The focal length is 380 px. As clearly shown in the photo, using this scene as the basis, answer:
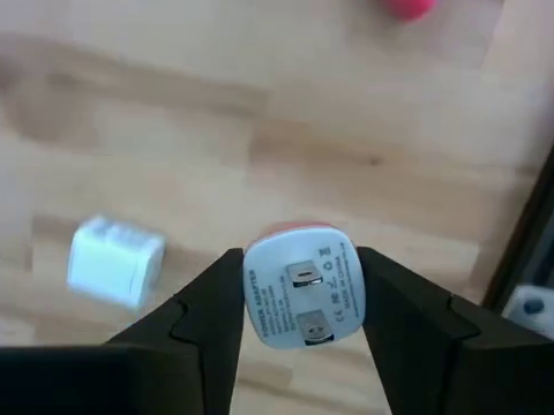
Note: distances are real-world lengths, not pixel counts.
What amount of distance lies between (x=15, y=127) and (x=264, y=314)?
0.207 m

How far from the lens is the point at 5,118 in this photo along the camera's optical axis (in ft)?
0.704

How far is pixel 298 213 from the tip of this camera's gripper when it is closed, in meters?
0.108

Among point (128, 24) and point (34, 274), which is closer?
point (128, 24)

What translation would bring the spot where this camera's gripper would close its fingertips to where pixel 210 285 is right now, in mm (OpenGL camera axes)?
(-23, 1, 29)

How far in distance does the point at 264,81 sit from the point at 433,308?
155 mm

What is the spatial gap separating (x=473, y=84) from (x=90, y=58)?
19.9 centimetres

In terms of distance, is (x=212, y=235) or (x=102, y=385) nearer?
(x=102, y=385)

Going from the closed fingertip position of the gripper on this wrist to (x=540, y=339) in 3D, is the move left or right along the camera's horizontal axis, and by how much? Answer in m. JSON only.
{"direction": "right", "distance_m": 0.032}

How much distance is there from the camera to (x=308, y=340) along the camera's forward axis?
95 mm

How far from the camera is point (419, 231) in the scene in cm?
21.2

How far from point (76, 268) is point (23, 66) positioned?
0.116 meters

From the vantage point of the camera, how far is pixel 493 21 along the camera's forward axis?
17.6 cm

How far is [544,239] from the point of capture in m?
0.189

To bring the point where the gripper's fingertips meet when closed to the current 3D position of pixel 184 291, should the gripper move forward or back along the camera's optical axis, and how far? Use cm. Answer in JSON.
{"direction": "back", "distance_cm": 3.1}

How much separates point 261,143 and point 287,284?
124 millimetres

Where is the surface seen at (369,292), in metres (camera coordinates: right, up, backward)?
(0.022, -0.020, -0.091)

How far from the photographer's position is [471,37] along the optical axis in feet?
0.586

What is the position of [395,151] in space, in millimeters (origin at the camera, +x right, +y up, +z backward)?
(62, 30, -200)

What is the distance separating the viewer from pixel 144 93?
7.98 inches

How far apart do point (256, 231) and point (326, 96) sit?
0.085 metres

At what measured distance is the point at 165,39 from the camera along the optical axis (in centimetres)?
19.3

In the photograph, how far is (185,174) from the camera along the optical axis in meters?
0.215

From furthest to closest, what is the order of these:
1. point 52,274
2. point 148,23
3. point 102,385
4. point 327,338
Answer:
point 52,274 → point 148,23 → point 327,338 → point 102,385

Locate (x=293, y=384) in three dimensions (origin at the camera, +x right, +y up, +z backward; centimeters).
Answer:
(1.1, -12.0, -25.6)

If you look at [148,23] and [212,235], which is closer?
[148,23]

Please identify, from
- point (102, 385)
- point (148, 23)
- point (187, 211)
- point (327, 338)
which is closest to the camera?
point (102, 385)
